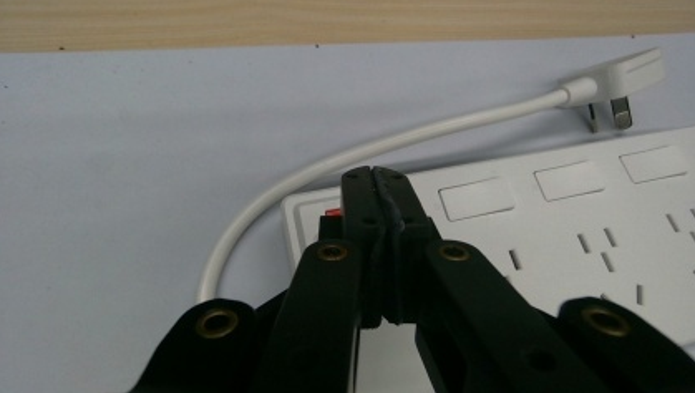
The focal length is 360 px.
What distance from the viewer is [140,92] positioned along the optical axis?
176mm

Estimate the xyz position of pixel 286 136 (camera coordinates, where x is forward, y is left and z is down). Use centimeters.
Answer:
(17.5, 3.0, -2.9)

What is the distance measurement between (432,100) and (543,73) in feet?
0.235

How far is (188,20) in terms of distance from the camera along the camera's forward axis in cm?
22.1

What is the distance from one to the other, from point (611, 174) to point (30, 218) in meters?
0.247

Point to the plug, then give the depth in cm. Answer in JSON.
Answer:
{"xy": [616, 78], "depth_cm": 16.6}

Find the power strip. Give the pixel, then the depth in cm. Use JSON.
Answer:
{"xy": [576, 237], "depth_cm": 14.3}

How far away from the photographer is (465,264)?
7.3cm

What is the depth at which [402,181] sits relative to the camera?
99 millimetres

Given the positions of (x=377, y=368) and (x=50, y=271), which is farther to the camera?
(x=50, y=271)

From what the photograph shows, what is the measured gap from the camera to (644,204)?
151 millimetres

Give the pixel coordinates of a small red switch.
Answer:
(330, 213)

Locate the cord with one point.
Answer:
[327,171]

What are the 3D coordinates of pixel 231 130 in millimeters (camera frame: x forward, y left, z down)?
(173, 56, -32)

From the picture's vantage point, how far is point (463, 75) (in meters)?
0.199

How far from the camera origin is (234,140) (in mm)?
171

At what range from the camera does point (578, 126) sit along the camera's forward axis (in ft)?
0.634

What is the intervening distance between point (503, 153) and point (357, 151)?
0.079 metres

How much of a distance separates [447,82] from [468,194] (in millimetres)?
81

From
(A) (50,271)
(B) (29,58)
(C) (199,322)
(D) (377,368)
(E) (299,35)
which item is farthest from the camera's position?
(E) (299,35)

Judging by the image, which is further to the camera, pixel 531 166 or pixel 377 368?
pixel 531 166
